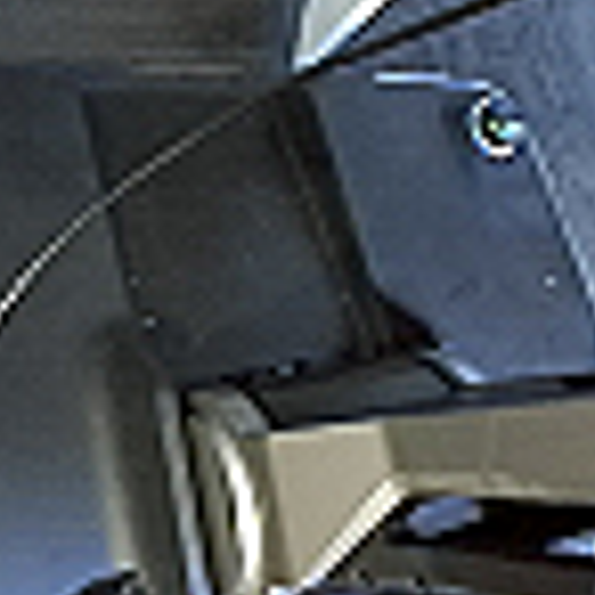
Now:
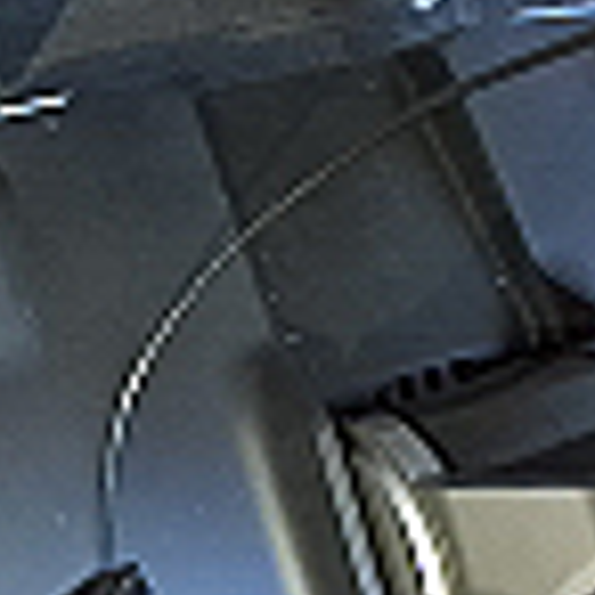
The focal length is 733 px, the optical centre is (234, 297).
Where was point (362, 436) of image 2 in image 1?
[201, 403]
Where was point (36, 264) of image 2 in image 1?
out of view
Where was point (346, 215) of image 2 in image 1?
[210, 221]
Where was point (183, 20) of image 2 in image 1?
[82, 43]
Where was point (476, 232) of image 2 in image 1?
[326, 253]
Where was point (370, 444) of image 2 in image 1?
[208, 410]
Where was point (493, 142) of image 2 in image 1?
[347, 175]
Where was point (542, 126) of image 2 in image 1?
[390, 168]
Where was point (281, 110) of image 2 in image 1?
[161, 120]
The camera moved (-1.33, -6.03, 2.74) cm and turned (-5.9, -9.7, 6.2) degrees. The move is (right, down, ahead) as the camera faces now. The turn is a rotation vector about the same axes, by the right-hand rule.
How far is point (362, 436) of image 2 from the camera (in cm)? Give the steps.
Same point in image 1: (201, 403)
Lens distortion: small
With the camera's turn undone = (201, 403) rotated by (5.9, 9.7, -6.2) degrees = (333, 324)
Parallax in y = 324 - 436 = -112 px
Pixels from centre = 324 - 297 = 27 px
Depth = (focal length * move down - pixels from centre * move ahead) / parallax = (733 * (-6.03) - 27 * 2.74) / (-112) = (-4419.99 - 73.98) / (-112) = -4493.97 / (-112) = 40.1 cm
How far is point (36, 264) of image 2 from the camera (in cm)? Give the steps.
Same point in image 1: out of view, so can't triangulate
Estimated depth ≈ 43.2 cm
